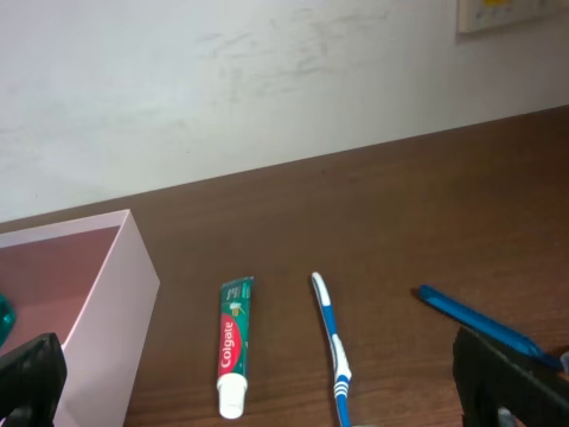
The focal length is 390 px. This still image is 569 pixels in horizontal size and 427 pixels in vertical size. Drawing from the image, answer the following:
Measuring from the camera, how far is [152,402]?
277 millimetres

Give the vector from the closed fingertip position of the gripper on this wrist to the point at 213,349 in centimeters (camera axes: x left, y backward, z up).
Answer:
(5.0, -22.1, -7.8)

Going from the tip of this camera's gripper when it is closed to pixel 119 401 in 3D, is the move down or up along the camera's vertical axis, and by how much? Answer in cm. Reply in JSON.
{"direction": "down", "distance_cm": 9.9}

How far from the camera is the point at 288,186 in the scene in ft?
1.813

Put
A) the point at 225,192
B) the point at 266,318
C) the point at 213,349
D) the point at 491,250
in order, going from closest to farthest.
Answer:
the point at 213,349, the point at 266,318, the point at 491,250, the point at 225,192

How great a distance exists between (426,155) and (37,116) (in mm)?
576

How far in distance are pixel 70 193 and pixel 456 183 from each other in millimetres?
580

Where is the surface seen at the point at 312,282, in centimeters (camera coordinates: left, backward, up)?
(-2.5, -36.9, -6.6)

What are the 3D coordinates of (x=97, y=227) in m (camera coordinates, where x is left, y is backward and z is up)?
(0.180, -0.355, -0.013)

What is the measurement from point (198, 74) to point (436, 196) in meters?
0.361

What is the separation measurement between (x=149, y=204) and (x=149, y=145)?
0.310ft

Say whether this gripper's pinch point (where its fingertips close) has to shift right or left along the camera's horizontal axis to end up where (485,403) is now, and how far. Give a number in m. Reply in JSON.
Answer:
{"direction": "right", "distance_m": 0.052}

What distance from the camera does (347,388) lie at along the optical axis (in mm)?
269

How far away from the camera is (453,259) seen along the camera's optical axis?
0.369 metres

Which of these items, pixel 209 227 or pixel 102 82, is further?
pixel 102 82

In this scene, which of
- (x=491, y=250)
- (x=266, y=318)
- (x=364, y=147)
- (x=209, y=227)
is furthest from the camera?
(x=364, y=147)

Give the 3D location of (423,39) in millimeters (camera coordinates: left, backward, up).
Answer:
(-196, -562, 246)

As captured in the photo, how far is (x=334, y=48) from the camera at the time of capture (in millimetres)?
553

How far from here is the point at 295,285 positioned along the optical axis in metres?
0.368

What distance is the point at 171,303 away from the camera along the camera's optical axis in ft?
1.218

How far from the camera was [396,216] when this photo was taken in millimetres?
444

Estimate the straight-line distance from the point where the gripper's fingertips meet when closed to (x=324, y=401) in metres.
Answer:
0.195

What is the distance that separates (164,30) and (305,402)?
1.604 feet

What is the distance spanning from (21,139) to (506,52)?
2.423 ft

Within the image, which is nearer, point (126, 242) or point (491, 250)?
point (126, 242)

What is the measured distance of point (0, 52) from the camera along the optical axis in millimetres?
496

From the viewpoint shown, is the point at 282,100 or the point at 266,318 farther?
the point at 282,100
